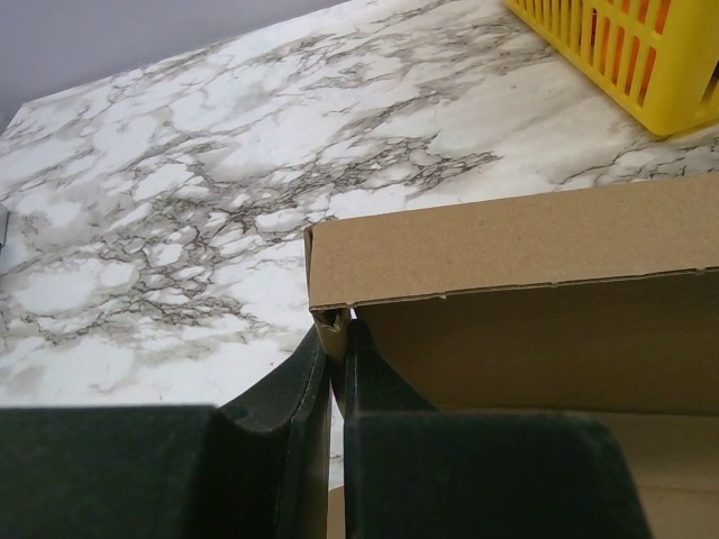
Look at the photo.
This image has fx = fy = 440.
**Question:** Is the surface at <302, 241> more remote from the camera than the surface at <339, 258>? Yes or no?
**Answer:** yes

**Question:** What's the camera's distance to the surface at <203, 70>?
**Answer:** 50.8 cm

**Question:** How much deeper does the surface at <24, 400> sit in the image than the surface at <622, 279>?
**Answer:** 20.0 cm

